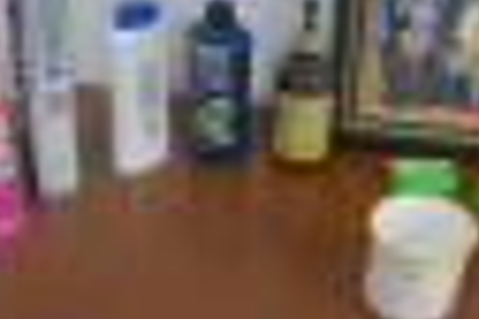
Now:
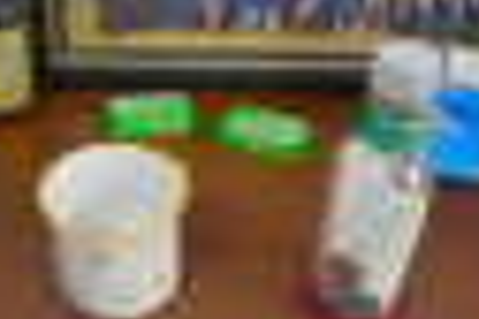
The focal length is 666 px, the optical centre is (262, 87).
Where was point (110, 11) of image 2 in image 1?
[393, 88]
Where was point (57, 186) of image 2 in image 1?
[383, 219]
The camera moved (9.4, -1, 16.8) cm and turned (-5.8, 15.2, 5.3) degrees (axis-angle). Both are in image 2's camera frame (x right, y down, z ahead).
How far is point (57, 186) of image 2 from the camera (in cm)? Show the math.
Same point in image 1: (383, 219)
Lens distortion: too large to triangulate
Depth ≈ 43.1 cm
